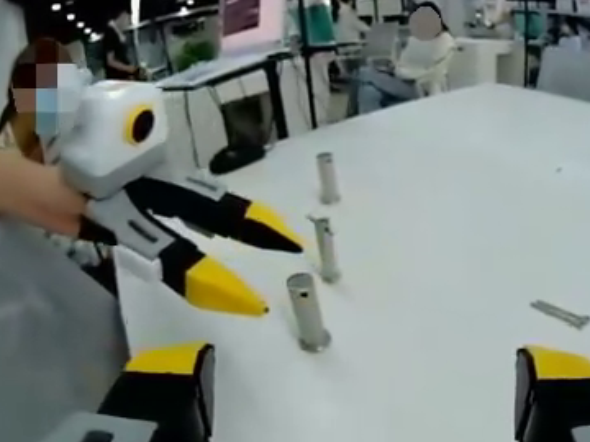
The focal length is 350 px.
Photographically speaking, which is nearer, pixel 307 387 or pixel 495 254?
pixel 307 387

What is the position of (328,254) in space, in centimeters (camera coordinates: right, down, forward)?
(2.9, 2.9, 30.3)

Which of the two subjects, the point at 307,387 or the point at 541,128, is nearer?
the point at 307,387

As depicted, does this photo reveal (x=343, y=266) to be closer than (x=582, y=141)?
Yes

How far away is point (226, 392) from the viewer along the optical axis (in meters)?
0.232

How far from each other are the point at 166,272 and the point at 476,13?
5.611m

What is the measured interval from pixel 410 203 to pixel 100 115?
34.9cm

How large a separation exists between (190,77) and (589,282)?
77.7 centimetres

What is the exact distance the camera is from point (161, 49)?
4.263m

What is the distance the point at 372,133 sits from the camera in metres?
0.666

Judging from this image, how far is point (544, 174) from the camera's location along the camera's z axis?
0.407 metres

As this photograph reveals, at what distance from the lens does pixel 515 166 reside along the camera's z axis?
0.447m

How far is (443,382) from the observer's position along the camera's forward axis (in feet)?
0.668

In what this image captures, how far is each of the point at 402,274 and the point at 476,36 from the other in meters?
4.892

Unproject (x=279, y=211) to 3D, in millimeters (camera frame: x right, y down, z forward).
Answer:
(-20, -12, 452)

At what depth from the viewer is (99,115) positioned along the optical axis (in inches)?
7.10

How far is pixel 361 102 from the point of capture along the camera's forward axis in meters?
2.151
